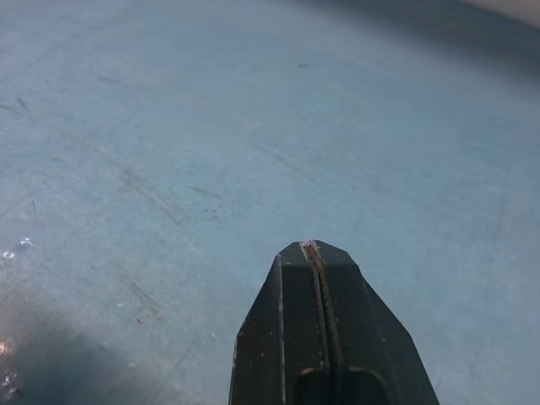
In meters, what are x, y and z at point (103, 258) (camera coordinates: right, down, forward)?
(-0.076, 0.025, 0.170)

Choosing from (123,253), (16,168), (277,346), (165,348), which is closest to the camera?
(277,346)

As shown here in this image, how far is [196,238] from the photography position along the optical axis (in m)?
0.181

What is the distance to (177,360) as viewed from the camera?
14.4 cm

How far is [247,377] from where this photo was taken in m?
0.060

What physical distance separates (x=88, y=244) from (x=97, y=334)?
45 millimetres

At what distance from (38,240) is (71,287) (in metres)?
0.032

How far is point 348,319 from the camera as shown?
0.066 meters

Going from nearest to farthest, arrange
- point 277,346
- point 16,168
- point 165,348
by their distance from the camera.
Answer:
point 277,346 < point 165,348 < point 16,168

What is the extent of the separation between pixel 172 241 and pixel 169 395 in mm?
69

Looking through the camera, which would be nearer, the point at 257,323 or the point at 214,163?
the point at 257,323

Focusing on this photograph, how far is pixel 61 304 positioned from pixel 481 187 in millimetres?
234

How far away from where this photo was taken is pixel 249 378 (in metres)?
0.060

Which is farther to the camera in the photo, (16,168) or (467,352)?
(16,168)

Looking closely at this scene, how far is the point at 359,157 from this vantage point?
234 mm

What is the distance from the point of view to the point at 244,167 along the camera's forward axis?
0.218 metres

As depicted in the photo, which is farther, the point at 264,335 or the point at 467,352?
the point at 467,352

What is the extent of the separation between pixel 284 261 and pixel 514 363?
138 mm

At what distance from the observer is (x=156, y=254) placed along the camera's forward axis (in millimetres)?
174

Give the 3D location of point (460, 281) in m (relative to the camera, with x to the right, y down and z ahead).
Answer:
(0.092, 0.039, 0.183)

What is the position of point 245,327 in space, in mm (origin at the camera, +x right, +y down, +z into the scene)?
(-5, 23, 70)

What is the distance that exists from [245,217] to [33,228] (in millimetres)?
102

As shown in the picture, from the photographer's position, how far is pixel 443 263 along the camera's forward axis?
7.43 inches
